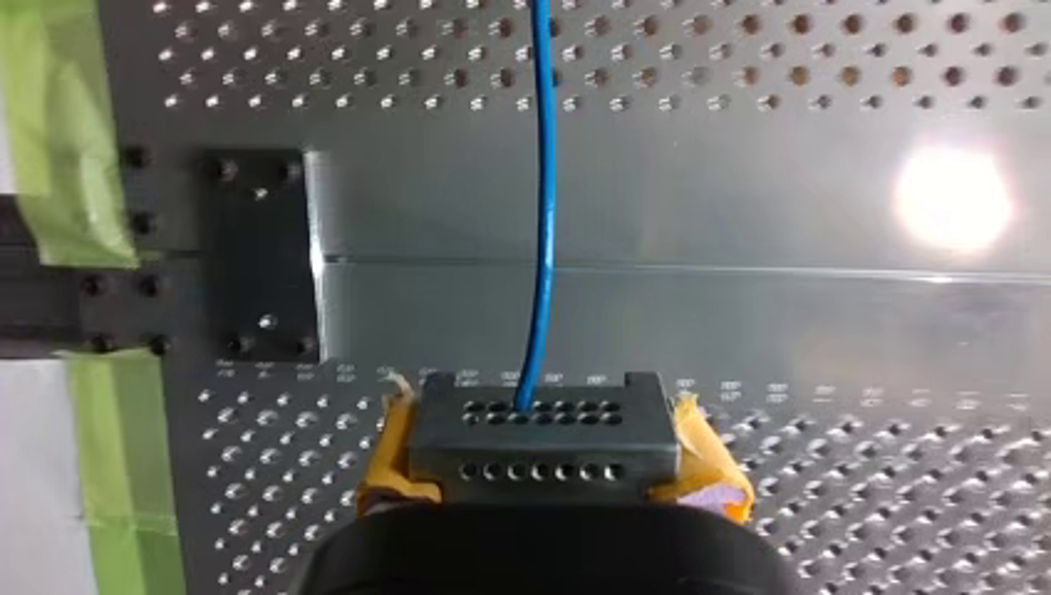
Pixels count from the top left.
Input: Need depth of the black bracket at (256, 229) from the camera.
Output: From where the picture was taken, the black bracket at (256, 229) is about 0.343 meters away.
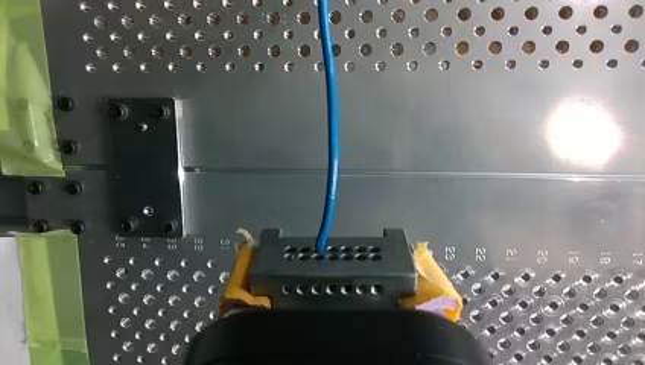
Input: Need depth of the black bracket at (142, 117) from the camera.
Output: From where the picture was taken, the black bracket at (142, 117) is about 0.318 meters away.
